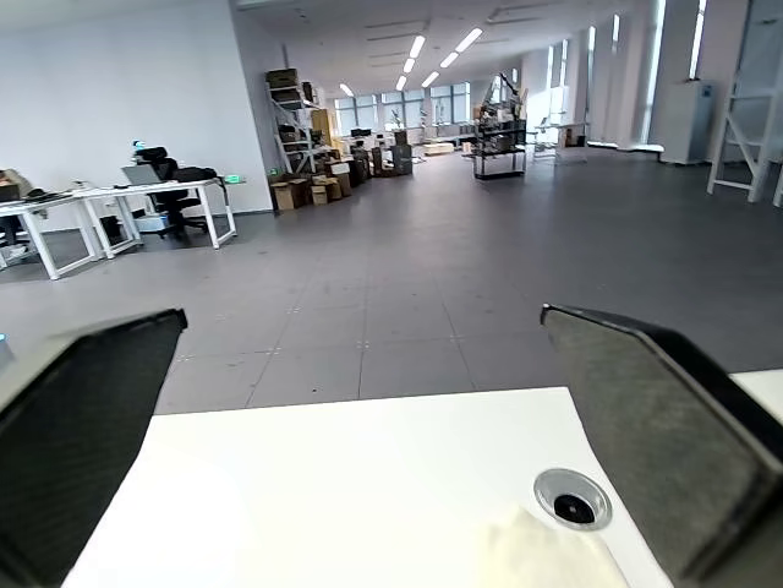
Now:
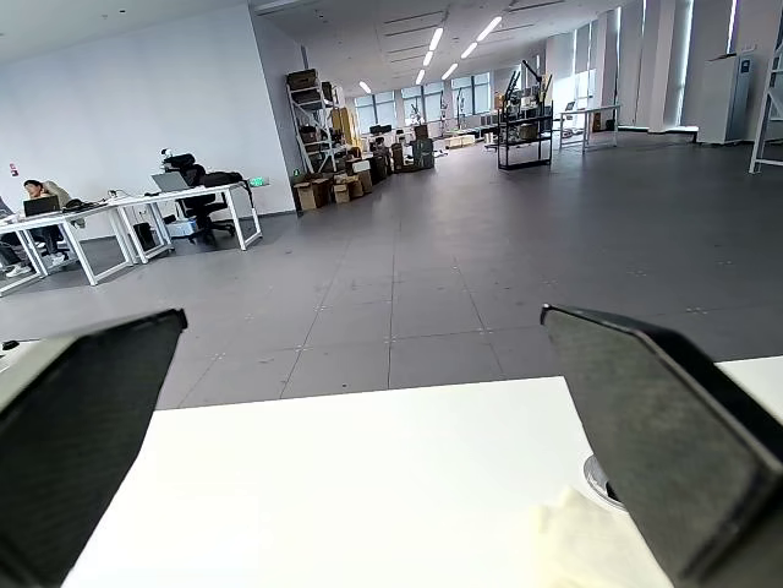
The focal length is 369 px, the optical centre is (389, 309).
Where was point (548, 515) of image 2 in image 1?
[497, 533]
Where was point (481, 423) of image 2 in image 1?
[440, 440]
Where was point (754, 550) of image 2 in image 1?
on the gripper
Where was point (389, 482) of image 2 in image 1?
[347, 500]
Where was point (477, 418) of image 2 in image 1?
[437, 435]
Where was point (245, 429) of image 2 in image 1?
[204, 444]
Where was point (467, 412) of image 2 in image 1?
[428, 428]
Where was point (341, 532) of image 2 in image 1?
[296, 552]
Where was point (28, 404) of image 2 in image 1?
on the gripper
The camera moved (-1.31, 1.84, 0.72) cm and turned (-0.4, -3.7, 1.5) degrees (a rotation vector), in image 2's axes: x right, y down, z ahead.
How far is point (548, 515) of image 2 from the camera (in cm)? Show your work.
Match in image 1: (497, 533)
Lens distortion: small
Corrected for the turn = (497, 533) rotated by (0.4, 3.7, -1.5) degrees = (529, 531)
Disparity in x = 529 − 548 = -19 px
Pixels from centre = 529 − 389 = 140 px
Depth = (focal length × move right − pixels from centre × move ahead) / disparity = (369 × (-1.31) − 140 × 0.72) / (-19) = (-483.39 − 100.8) / (-19) = -584.19 / (-19) = 30.7 cm
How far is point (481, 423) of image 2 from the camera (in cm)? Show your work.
Match in image 1: (440, 440)
Lens distortion: small
Corrected for the turn = (440, 440) rotated by (0.4, 3.7, -1.5) degrees = (468, 437)
Disparity in y = 437 − 423 = 14 px
Pixels from centre = 437 − 309 = 128 px
Depth = (focal length × move down − pixels from centre × move ahead) / disparity = (369 × 1.84 − 128 × 0.72) / 14 = (678.96 − 92.16) / 14 = 586.8 / 14 = 41.9 cm
